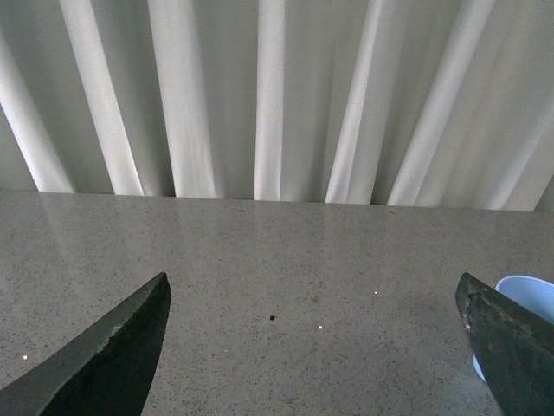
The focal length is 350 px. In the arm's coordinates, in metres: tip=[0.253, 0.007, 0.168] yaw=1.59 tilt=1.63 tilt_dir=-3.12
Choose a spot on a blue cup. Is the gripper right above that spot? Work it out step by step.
Blue cup: at (531, 292)
Where the gripper would land: below the image
Error right in the image ≈ 0.255 m
Error up in the image ≈ 0.193 m
Image right, in the arm's axes = (cos(yaw), sin(yaw)) = (cos(1.59), sin(1.59)) = (-0.019, 1.000)
Image up, in the arm's axes = (-sin(yaw), cos(yaw)) = (-1.000, -0.019)
Move = error right × image right + error up × image up = 0.255 × (-0.019, 1.000) + 0.193 × (-1.000, -0.019) = (-0.198, 0.251) m
Target = tip + move = (0.253, 0.007) + (-0.198, 0.251) = (0.055, 0.258) m
Length of the move = √((-0.198)² + 0.251²) = 0.320 m
Lined up (within 0.02 m)? 0.320 ≥ 0.02, so no
